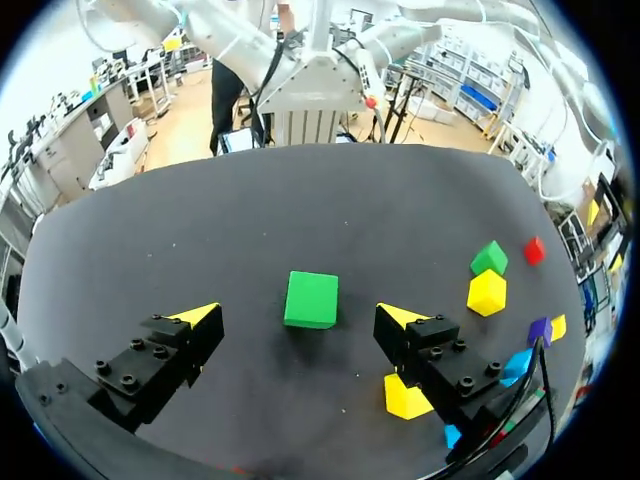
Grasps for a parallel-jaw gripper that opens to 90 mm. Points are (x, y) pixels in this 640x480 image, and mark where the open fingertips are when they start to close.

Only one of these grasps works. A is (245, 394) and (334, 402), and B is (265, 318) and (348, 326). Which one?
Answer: B

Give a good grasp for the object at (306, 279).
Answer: [[270, 300], [345, 310]]

